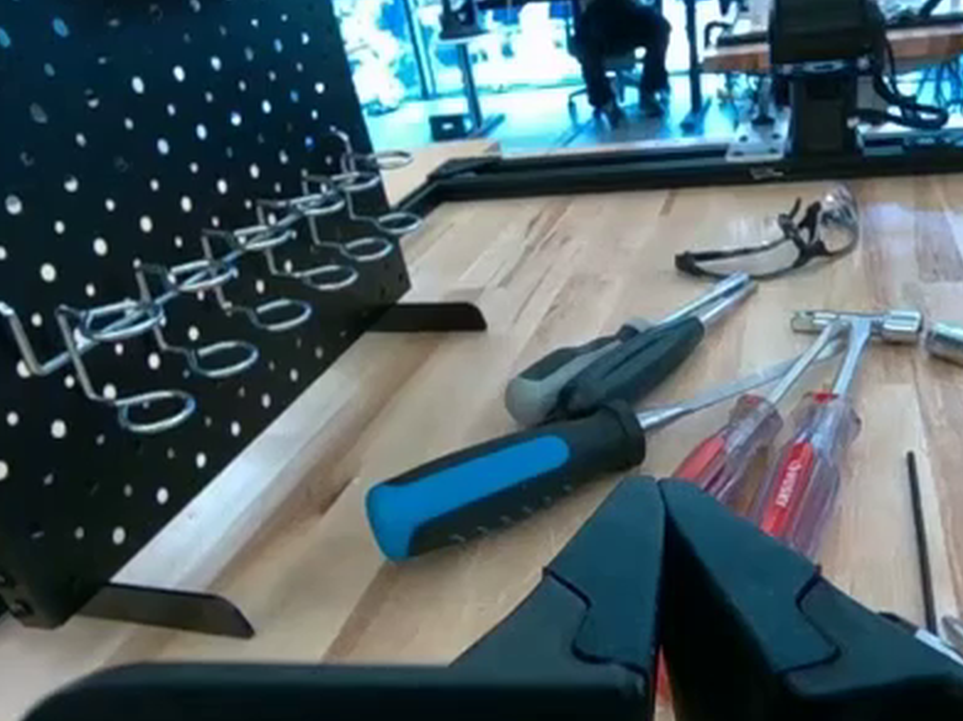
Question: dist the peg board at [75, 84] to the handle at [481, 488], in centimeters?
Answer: about 22.0 cm

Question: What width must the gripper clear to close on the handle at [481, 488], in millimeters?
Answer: about 35 mm

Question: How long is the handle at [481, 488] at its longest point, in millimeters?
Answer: about 125 mm

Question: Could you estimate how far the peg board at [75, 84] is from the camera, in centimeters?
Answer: about 30.0 cm

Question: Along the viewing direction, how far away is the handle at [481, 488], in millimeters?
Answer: about 330 mm

